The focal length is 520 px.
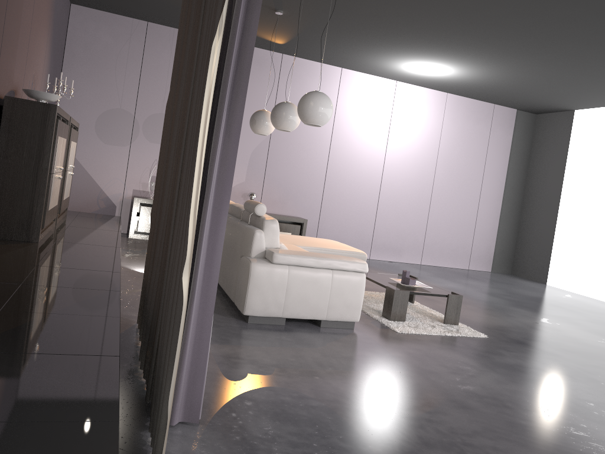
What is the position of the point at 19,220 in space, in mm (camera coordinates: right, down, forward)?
(-2162, 150, 4002)

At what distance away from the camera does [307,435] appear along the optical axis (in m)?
2.20

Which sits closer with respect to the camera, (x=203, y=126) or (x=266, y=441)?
(x=203, y=126)

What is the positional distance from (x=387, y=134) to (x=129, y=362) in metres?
6.70

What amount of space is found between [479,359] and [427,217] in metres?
5.47

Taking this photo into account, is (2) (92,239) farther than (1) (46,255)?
Yes

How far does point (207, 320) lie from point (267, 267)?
1660 mm

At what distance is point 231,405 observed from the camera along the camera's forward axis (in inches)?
93.6

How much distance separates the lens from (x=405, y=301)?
4490 mm

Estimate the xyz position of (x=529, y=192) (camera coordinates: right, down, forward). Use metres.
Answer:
(4.16, -0.16, 9.61)

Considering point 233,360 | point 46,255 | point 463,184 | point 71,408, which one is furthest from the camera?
point 463,184

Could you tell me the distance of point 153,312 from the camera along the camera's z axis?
249 cm

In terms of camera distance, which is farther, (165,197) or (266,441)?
(165,197)

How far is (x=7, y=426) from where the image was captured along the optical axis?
4.46ft

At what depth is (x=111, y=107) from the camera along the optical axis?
286 inches

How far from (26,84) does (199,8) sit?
10.7 feet

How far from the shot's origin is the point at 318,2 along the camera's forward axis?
219 inches

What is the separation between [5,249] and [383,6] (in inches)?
163

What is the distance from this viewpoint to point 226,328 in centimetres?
356

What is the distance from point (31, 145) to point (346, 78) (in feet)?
17.8

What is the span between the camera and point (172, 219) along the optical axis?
7.32ft

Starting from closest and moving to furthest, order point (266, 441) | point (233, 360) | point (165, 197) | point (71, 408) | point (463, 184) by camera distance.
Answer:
point (71, 408) < point (266, 441) < point (165, 197) < point (233, 360) < point (463, 184)

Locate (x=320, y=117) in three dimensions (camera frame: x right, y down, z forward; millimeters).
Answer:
(149, -693, 4329)
